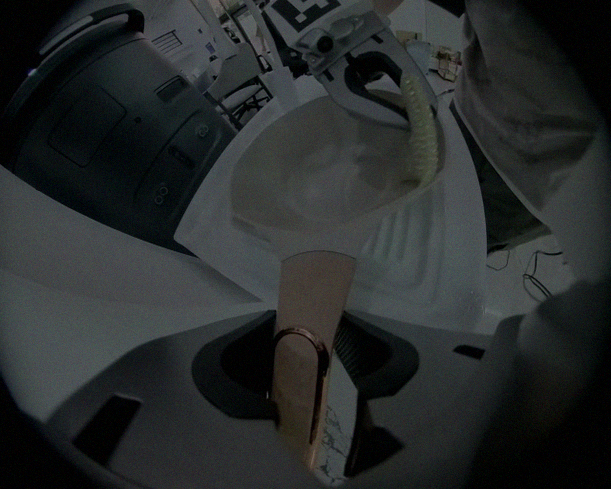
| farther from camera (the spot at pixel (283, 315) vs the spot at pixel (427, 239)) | The spot at pixel (427, 239) |
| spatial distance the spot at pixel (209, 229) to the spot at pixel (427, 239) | 0.322 m |
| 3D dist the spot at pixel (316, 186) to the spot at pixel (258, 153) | 0.134 m |
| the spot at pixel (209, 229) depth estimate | 0.232 m |
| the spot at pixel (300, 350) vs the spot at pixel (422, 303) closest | The spot at pixel (300, 350) |
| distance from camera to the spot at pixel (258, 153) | 0.249 m |
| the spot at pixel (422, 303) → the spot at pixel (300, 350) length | 0.123 m |
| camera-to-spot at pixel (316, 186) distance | 0.249 m |
